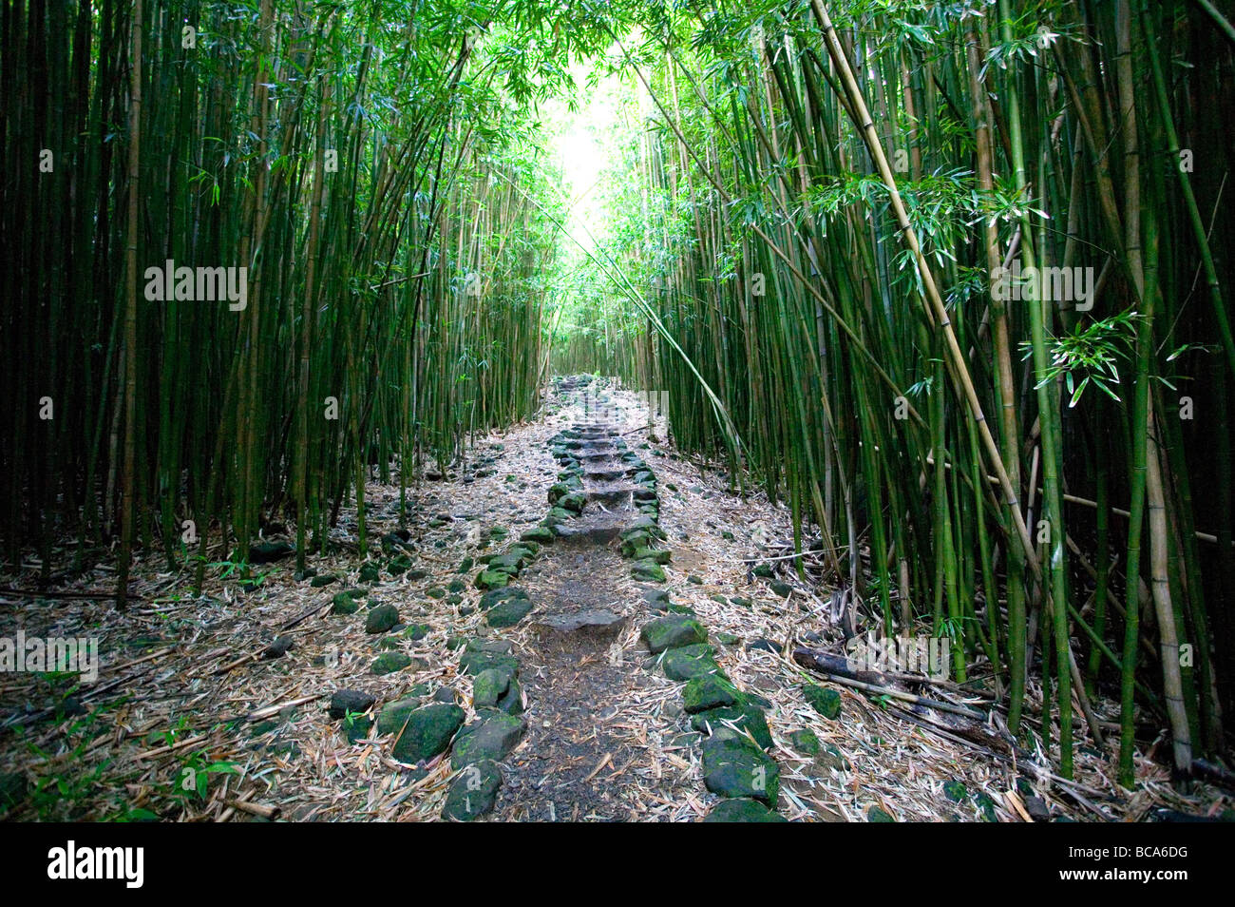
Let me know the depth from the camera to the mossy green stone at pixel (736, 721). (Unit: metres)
Approximately 2.19 m
